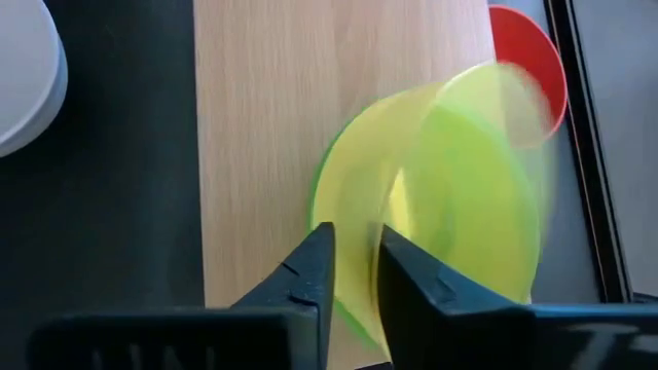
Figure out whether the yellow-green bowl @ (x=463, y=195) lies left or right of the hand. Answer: right
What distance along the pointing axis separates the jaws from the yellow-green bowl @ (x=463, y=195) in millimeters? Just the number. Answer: 32
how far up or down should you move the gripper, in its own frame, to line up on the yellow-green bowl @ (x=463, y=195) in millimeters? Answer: 4 up
